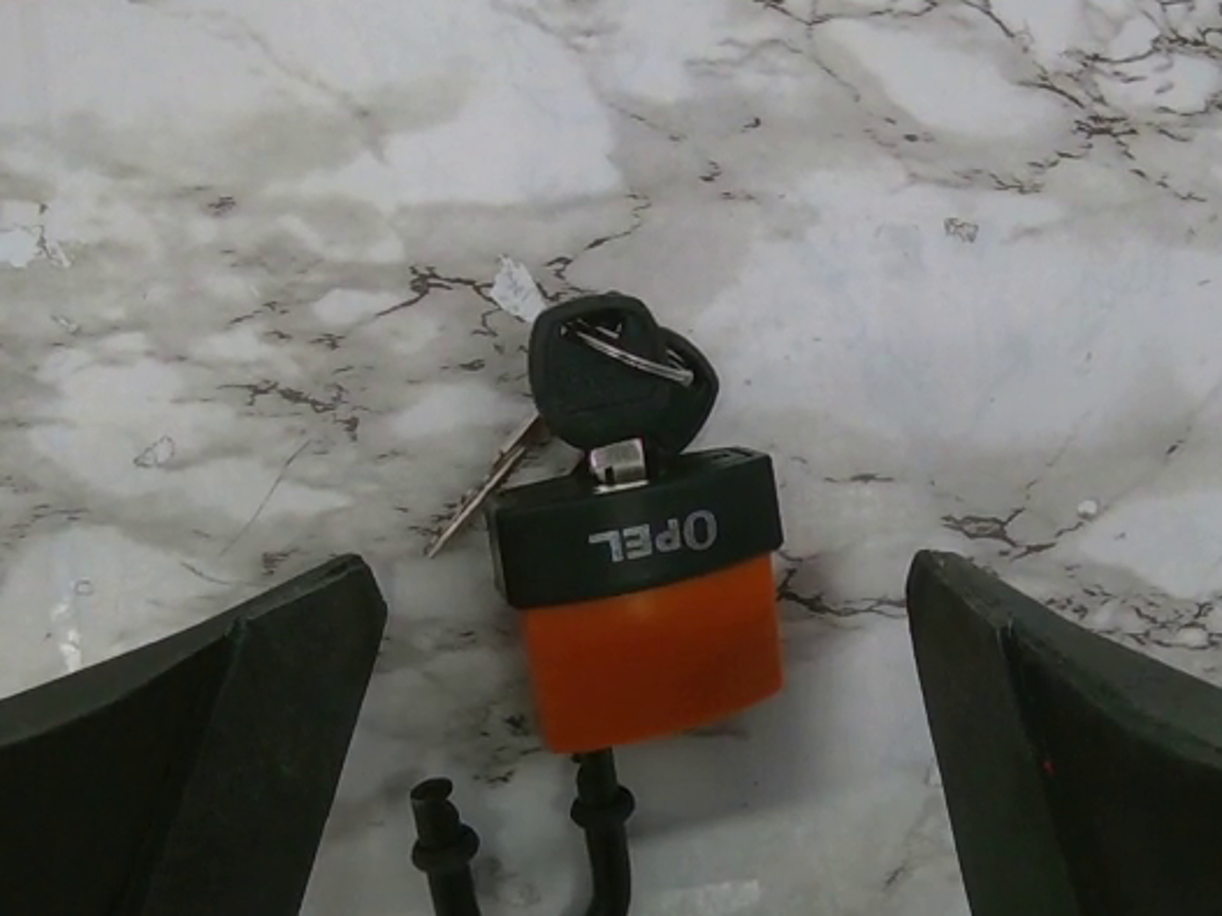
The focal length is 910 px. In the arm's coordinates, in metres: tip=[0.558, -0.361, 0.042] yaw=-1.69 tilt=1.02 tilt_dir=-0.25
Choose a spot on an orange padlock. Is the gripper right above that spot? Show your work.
Orange padlock: at (643, 643)
Going straight down, the gripper lands at: (641, 572)
Gap right in the picture ≈ -0.001 m
Gap up in the picture ≈ -0.011 m
Picture right, in the arm's axes = (cos(yaw), sin(yaw)) = (cos(-1.69), sin(-1.69)) = (-0.119, -0.993)
Picture up, in the arm's axes = (-sin(yaw), cos(yaw)) = (0.993, -0.119)
Move = gap right × picture right + gap up × picture up = -0.001 × (-0.119, -0.993) + (-0.011) × (0.993, -0.119) = (-0.011, 0.002) m
New position = tip + move = (0.558, -0.361) + (-0.011, 0.002) = (0.547, -0.359) m
Length of the move = √((-0.011)² + 0.002²) = 0.011 m
Lined up (within 0.02 m)? 0.011 < 0.02, so yes
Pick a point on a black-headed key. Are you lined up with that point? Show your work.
Black-headed key: at (620, 376)
Going straight down, the gripper lands at: (641, 572)
Gap right in the picture ≈ -0.006 m
Gap up in the picture ≈ 0.031 m
Picture right, in the arm's axes = (cos(yaw), sin(yaw)) = (cos(-1.69), sin(-1.69)) = (-0.119, -0.993)
Picture up, in the arm's axes = (-sin(yaw), cos(yaw)) = (0.993, -0.119)
Move = gap right × picture right + gap up × picture up = -0.006 × (-0.119, -0.993) + 0.031 × (0.993, -0.119) = (0.031, 0.002) m
New position = tip + move = (0.558, -0.361) + (0.031, 0.002) = (0.589, -0.359) m
Length of the move = √(0.031² + 0.002²) = 0.031 m
Lined up (within 0.02 m)? 0.031 ≥ 0.02, so no
